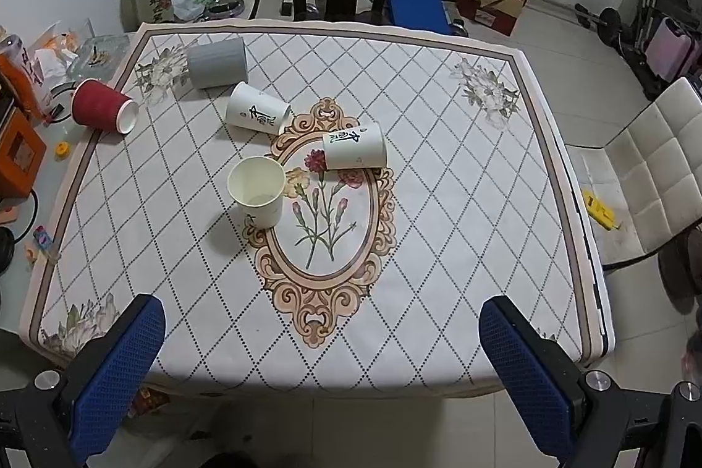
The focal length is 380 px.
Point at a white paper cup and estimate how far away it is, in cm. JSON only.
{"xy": [256, 183], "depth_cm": 48.6}
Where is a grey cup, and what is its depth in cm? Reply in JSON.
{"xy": [215, 63], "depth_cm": 61.7}
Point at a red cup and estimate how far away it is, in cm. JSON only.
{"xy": [105, 108], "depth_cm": 56.5}
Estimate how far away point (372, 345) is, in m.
0.456
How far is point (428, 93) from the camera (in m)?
0.691
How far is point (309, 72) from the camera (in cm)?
70.4
